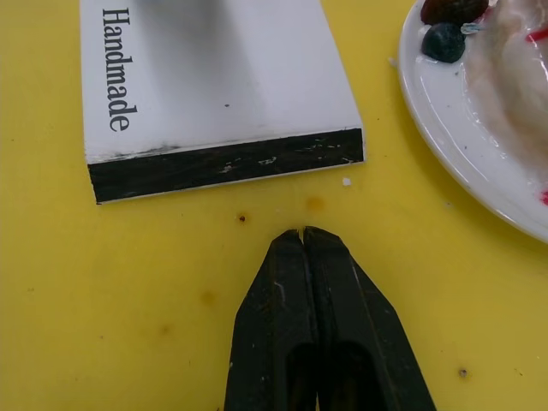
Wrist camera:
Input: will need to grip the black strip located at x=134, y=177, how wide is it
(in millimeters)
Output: 11 mm
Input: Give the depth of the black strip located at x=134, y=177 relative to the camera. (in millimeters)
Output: 98 mm
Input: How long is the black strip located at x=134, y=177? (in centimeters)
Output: 8.3 cm
